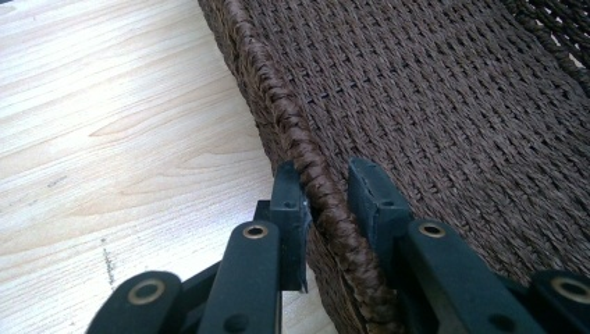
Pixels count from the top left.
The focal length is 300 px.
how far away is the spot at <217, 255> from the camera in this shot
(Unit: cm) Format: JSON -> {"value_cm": 18.6}
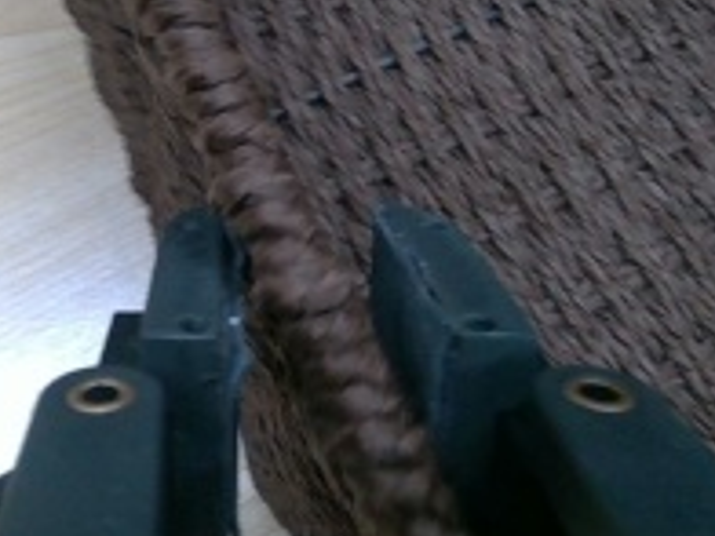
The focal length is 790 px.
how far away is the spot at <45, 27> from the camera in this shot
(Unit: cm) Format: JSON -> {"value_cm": 21.2}
